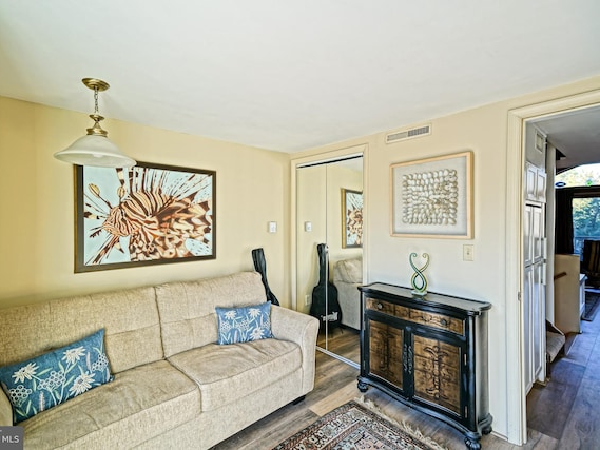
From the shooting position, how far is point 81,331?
1935 mm

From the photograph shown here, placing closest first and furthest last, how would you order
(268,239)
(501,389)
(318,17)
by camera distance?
(318,17) < (501,389) < (268,239)

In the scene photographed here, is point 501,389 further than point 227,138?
No

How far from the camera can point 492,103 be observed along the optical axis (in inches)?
86.9

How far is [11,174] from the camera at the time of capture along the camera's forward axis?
1.99m

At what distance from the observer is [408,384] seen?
231 cm

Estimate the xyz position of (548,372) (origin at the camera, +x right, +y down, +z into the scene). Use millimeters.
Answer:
(2432, 1448, 3026)

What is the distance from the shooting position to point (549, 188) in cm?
328

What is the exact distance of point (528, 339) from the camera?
2.56 meters

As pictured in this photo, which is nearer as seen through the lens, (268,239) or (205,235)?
(205,235)

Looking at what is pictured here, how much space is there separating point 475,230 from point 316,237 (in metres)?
1.70

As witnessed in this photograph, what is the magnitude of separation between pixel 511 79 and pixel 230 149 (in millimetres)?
2438

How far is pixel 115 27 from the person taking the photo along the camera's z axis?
1289 millimetres

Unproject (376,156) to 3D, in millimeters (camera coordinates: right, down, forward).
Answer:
(734, -660, 2898)

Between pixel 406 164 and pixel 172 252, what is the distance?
228cm

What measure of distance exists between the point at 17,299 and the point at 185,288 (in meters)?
1.12

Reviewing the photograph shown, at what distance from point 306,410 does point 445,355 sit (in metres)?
1.15

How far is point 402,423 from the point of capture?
7.35 ft

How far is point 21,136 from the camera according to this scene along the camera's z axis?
2.04 m

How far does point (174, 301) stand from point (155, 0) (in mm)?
2004

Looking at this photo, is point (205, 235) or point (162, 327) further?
point (205, 235)

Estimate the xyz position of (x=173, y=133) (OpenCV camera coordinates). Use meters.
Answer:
(-1.20, -0.87, 2.77)

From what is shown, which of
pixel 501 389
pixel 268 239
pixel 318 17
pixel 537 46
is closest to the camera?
pixel 318 17
